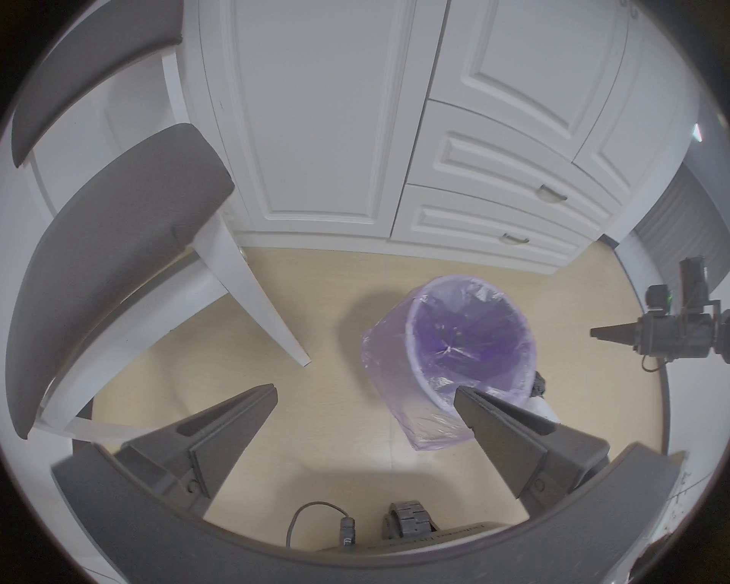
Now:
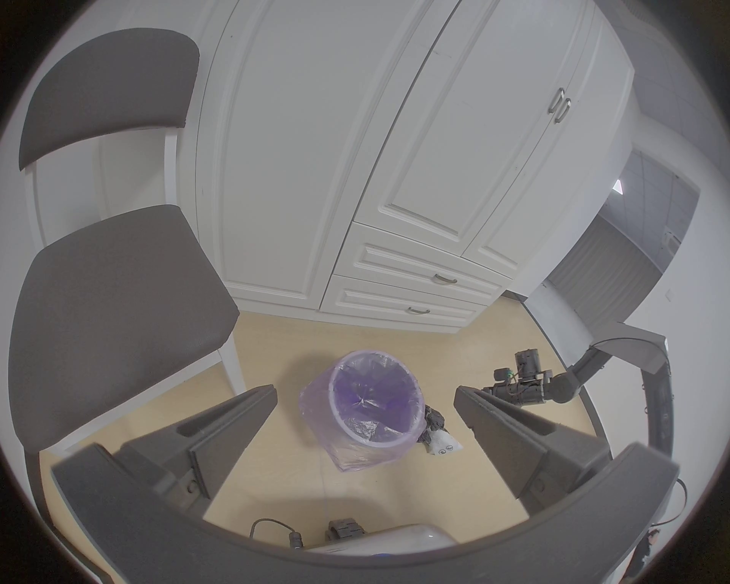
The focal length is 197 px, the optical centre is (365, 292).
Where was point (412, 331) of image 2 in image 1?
[503, 268]
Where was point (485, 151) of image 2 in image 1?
out of view
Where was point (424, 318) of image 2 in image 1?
[521, 250]
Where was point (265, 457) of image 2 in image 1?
[323, 419]
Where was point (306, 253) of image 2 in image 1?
[367, 154]
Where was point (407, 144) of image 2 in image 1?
out of view
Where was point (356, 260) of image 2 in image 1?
[437, 160]
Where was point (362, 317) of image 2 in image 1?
[443, 247]
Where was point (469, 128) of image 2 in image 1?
out of view
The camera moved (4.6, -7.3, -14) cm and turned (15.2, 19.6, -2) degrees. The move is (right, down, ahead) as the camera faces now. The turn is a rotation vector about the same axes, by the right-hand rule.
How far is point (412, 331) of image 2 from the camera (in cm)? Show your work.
Same point in image 1: (503, 268)
Lens distortion: too large to triangulate
Depth ≈ 95.1 cm
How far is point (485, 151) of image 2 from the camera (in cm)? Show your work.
Same point in image 1: out of view, so can't triangulate
Depth ≈ 38.7 cm
